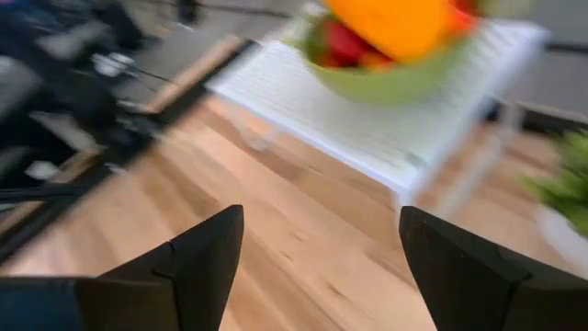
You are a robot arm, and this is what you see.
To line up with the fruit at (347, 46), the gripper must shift right.
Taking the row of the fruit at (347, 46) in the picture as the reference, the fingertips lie below it.
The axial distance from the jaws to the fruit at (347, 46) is 0.15 m.
